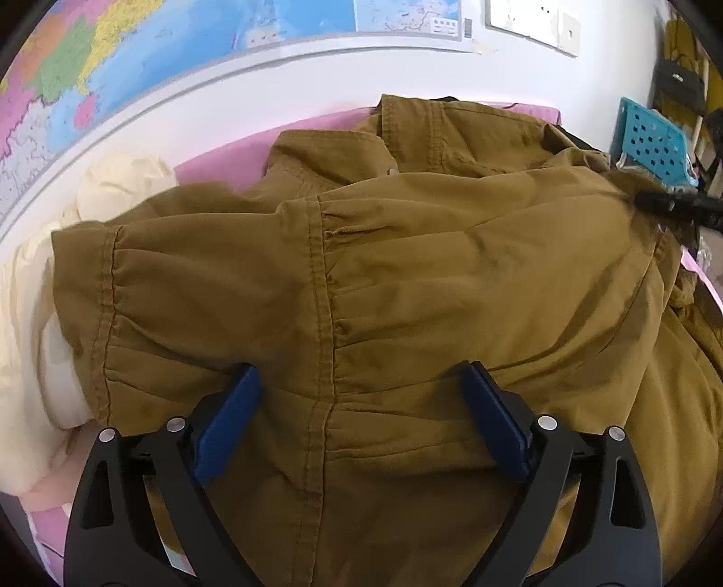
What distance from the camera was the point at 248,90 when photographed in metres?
0.192

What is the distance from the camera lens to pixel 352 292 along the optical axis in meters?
0.106

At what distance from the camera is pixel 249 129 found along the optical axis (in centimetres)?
21.8

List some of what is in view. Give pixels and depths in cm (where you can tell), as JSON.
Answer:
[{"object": "cream pillow", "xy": [27, 316]}, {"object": "olive-brown jacket", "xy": [407, 289], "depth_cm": 10.5}]

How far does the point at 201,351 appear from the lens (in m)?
0.098

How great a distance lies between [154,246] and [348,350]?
0.097 metres

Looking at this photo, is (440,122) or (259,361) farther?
(440,122)

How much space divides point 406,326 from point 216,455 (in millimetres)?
80

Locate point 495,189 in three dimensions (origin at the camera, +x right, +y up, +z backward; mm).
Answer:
(69, 54, -129)

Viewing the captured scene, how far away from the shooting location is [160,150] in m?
0.184

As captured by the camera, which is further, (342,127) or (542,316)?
(342,127)

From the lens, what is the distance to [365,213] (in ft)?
0.348

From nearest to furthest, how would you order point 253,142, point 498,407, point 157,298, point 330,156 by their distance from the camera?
point 498,407 < point 157,298 < point 330,156 < point 253,142

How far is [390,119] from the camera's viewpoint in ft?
0.629

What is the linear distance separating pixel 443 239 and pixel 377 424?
0.079 m

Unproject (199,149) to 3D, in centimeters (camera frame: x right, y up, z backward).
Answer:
(-15.7, 13.6, -20.6)

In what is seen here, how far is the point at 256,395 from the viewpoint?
98 millimetres

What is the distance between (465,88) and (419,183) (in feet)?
0.960
